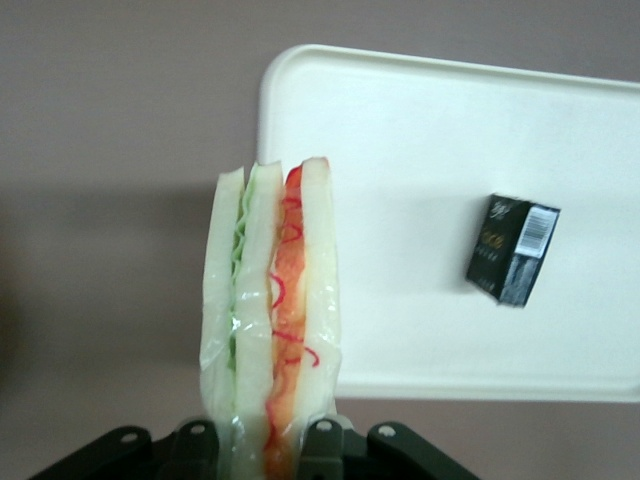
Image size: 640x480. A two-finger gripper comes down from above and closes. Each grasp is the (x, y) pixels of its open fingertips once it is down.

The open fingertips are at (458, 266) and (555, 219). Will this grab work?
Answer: Yes

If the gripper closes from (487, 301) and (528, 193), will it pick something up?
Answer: Yes

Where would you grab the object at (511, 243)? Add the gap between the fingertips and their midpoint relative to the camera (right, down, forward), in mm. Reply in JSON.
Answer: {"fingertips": [[468, 294], [537, 197]], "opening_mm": 90, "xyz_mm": [139, 2, 299]}

